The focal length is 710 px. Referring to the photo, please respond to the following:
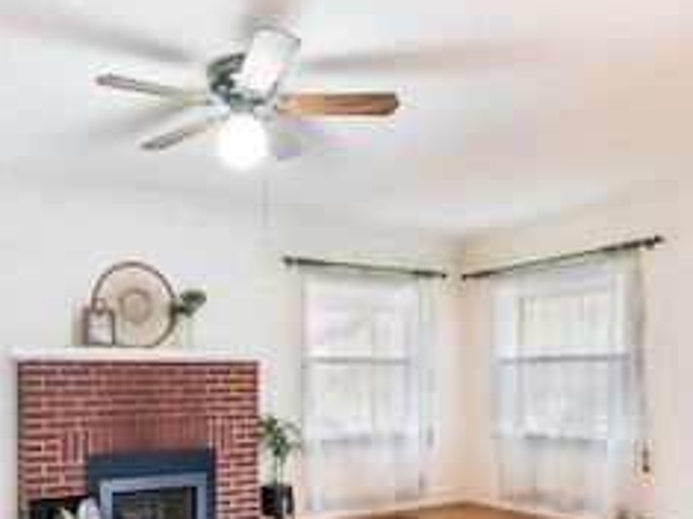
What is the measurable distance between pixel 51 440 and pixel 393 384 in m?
2.96

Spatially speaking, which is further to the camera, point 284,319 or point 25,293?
point 284,319

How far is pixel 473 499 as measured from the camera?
21.3 ft

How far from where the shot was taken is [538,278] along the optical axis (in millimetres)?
6066

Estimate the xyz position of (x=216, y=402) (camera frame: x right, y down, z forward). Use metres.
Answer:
(-0.94, 1.02, 4.77)

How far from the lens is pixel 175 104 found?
341 centimetres

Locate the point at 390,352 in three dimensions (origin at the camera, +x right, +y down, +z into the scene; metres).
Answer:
(0.31, 0.83, 6.09)

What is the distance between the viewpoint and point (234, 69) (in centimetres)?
289

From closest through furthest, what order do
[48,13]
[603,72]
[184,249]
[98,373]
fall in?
[48,13]
[603,72]
[98,373]
[184,249]

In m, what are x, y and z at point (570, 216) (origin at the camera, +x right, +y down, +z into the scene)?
(1.65, -0.26, 5.99)

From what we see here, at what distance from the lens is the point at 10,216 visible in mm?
4380

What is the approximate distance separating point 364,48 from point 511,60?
633mm

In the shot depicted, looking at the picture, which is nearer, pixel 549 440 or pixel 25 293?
pixel 25 293

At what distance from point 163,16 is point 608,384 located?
4.29 m

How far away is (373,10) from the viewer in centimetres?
268

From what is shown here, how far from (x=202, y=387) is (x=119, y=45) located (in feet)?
8.58

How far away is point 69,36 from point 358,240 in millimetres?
3703

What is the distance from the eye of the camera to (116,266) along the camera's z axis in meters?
4.74

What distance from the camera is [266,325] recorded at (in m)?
5.48

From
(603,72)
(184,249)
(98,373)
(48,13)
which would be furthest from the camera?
(184,249)

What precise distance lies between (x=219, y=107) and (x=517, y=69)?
127 centimetres

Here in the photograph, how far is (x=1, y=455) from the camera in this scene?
4.10m

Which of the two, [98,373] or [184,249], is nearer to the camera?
[98,373]
